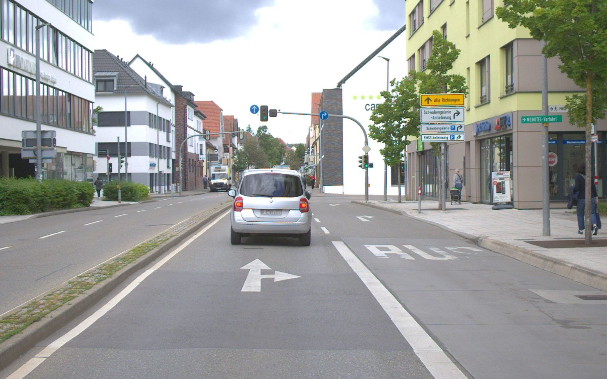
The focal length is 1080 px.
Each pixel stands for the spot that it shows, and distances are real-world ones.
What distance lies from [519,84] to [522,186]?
396 centimetres

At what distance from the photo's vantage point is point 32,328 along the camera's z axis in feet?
31.2

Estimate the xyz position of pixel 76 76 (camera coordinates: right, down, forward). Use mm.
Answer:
(-14476, -6953, 69510)

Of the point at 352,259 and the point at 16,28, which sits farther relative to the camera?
the point at 16,28

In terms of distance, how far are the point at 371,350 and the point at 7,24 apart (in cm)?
4817

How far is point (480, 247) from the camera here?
74.5 ft

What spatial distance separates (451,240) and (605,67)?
6613 mm

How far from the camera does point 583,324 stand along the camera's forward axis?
36.2ft

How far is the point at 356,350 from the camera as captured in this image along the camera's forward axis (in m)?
9.37

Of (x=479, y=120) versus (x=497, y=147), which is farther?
(x=479, y=120)

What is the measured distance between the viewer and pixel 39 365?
8.45 metres

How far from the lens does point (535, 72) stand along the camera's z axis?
38.7 m

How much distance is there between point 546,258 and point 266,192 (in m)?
5.99

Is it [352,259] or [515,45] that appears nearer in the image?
[352,259]

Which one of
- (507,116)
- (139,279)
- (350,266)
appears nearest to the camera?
(139,279)

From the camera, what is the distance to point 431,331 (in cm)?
1059

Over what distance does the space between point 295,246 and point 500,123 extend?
74.9ft

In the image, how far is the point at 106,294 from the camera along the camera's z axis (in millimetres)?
12491

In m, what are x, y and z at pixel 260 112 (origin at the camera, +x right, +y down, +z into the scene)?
(-2.60, -4.64, 68.91)

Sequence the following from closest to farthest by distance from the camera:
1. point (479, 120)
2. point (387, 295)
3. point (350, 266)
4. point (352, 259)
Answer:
1. point (387, 295)
2. point (350, 266)
3. point (352, 259)
4. point (479, 120)

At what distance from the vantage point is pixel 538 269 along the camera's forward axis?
57.9 ft

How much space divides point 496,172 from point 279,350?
39.0 m

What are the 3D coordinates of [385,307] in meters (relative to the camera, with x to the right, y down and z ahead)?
(0.96, 1.38, 12.34)
